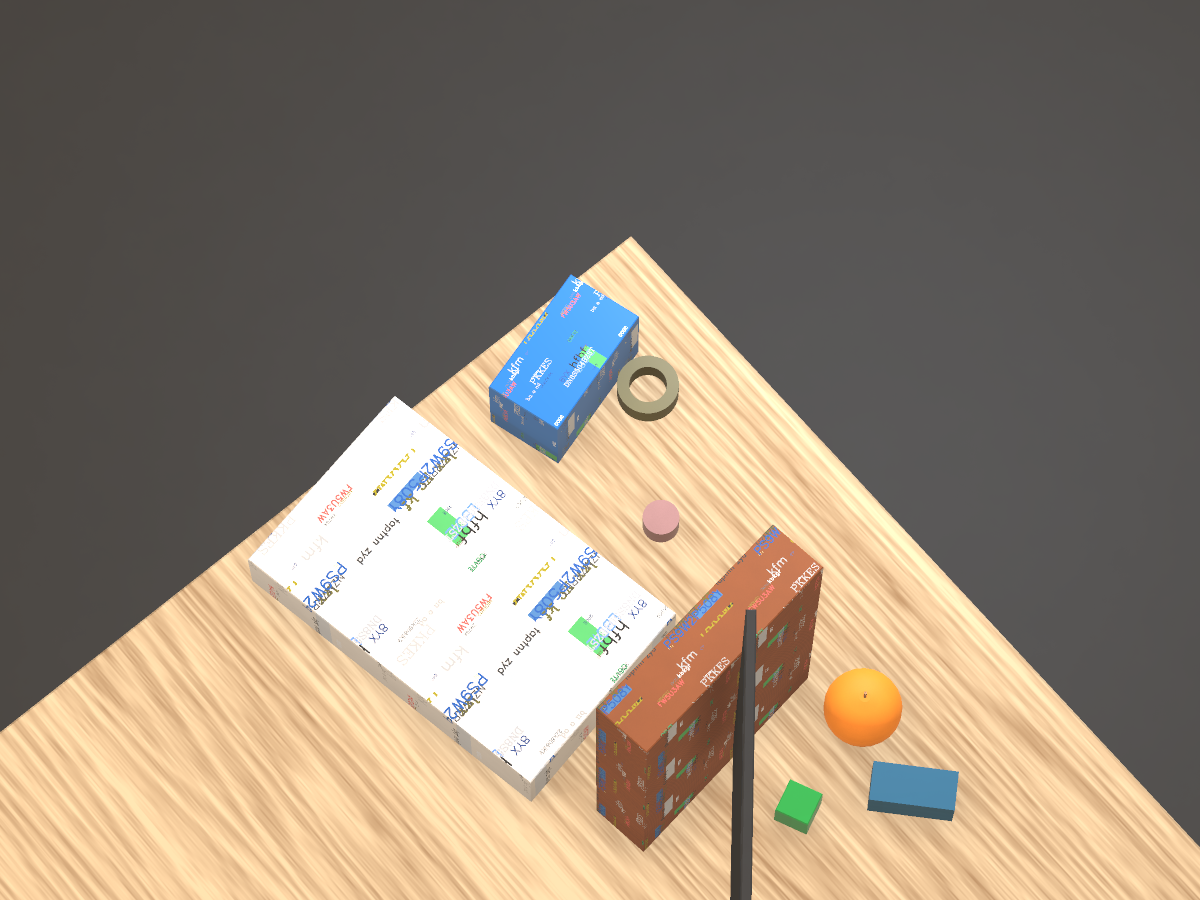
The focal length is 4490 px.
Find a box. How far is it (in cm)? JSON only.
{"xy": [564, 368], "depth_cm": 373.3}
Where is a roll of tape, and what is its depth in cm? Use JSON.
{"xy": [651, 369], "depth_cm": 380.5}
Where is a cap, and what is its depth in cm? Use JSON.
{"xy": [660, 521], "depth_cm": 375.0}
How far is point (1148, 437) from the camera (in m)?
4.51
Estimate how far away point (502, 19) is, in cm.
467.3
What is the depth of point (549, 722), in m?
3.65
